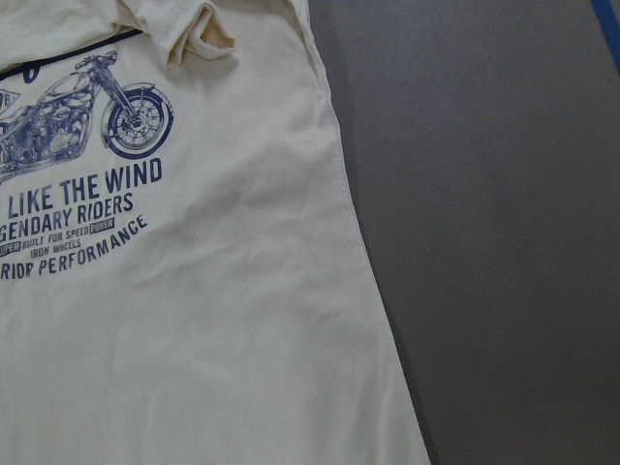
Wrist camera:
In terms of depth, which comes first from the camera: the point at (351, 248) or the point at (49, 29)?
point at (351, 248)

